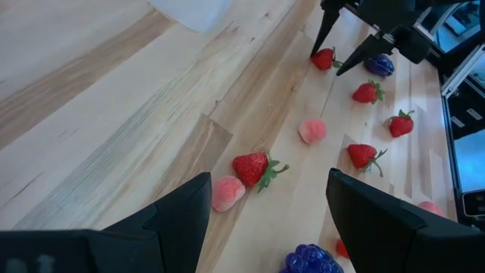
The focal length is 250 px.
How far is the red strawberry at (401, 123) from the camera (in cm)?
40.6
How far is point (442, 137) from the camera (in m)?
0.477
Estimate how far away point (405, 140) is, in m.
0.411
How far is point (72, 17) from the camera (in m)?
0.237
